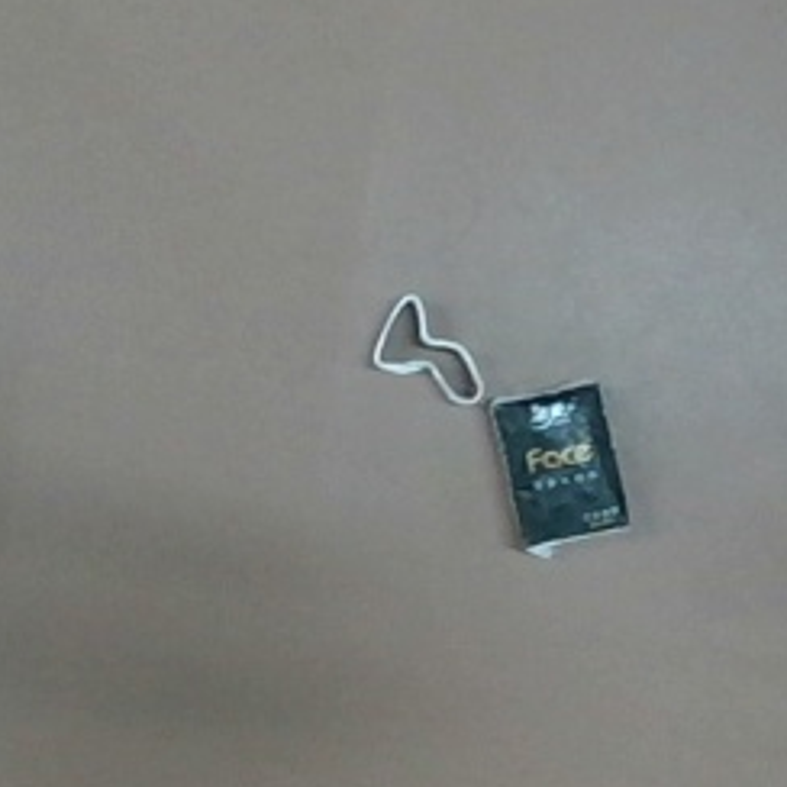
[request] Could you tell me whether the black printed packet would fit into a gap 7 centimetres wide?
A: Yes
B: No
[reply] A
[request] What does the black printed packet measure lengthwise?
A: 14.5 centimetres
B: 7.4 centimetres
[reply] B
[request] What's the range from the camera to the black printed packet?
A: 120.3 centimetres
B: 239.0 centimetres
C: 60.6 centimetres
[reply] C
